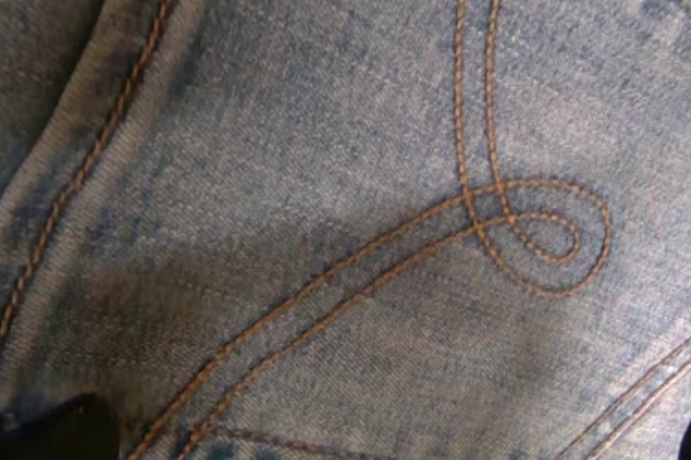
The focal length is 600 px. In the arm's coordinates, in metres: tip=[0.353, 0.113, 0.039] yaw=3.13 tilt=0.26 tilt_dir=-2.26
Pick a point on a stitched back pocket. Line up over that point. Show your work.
Stitched back pocket: at (421, 234)
Where the gripper would land: (380, 360)
Offset right in the image ≈ 0.009 m
Offset up in the image ≈ 0.024 m
Image right, in the arm's axes = (cos(yaw), sin(yaw)) = (cos(3.13), sin(3.13)) = (-1.000, 0.012)
Image up, in the arm's axes = (-sin(yaw), cos(yaw)) = (-0.012, -1.000)
Move = offset right × image right + offset up × image up = 0.009 × (-1.000, 0.012) + 0.024 × (-0.012, -1.000) = (-0.009, -0.024) m
New position = tip + move = (0.353, 0.113) + (-0.009, -0.024) = (0.344, 0.089) m
Length of the move = √((-0.009)² + (-0.024)²) = 0.026 m
Lined up to begin with (within 0.02 m)? 0.026 ≥ 0.02, so no
